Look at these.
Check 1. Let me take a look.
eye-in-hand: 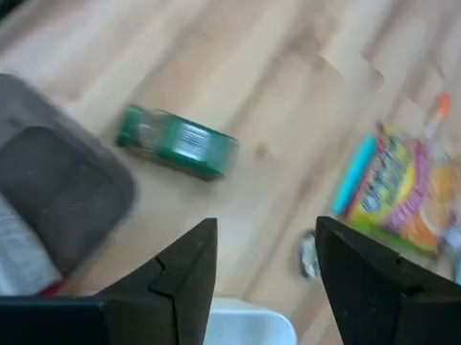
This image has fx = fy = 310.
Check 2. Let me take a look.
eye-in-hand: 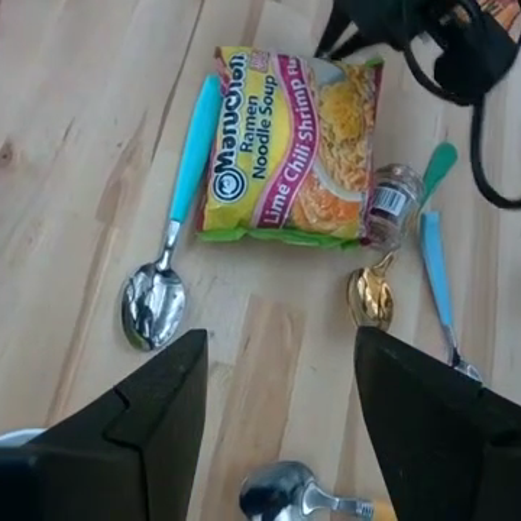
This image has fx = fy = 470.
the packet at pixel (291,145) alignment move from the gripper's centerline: Right 21 mm; up 25 mm.
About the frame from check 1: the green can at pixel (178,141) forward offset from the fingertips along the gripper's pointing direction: 177 mm.
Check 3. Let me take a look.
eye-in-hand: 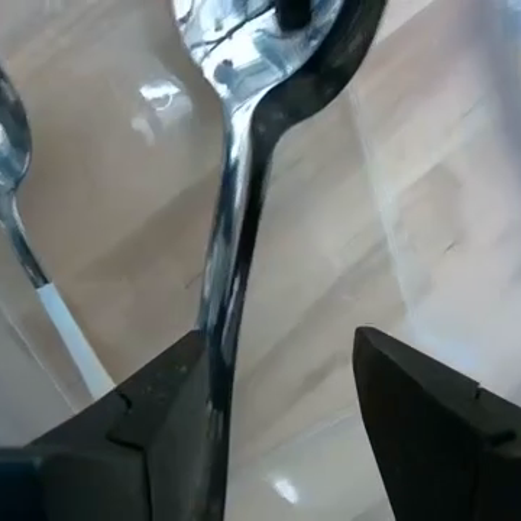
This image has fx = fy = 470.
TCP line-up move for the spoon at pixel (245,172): Left 9 mm; up 35 mm.
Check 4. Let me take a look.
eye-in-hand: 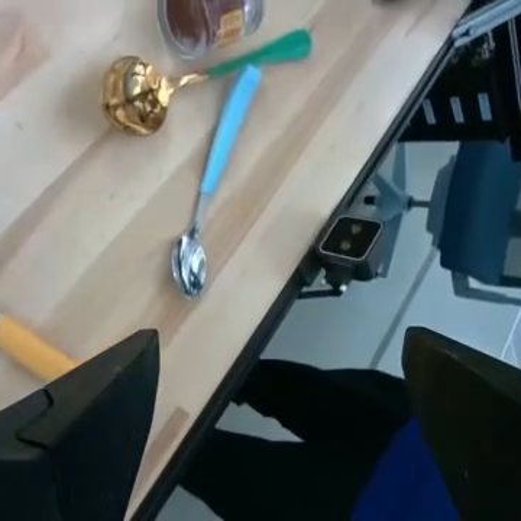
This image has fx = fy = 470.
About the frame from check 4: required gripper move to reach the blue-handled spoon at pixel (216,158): Left 27 mm; up 16 mm; forward 213 mm.
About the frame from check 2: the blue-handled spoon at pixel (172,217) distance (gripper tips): 201 mm.
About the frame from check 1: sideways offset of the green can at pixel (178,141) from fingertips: Left 66 mm.
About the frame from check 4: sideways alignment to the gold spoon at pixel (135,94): Left 66 mm.
